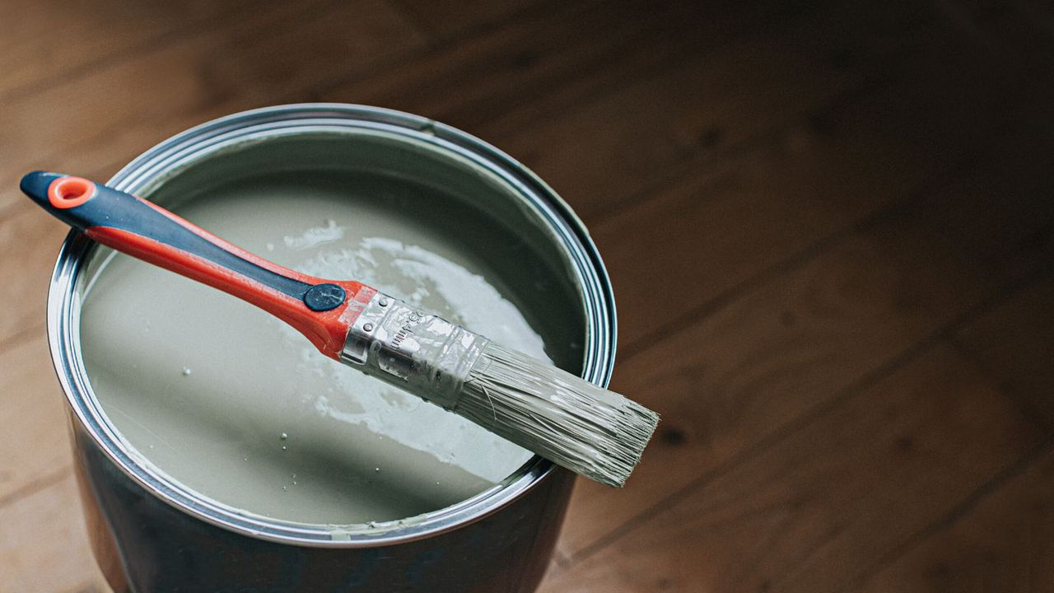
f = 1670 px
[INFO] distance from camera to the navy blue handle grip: 55 centimetres.
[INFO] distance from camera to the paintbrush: 54 centimetres.
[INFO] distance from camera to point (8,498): 75 centimetres.
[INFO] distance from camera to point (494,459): 57 centimetres.
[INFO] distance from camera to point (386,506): 56 centimetres.
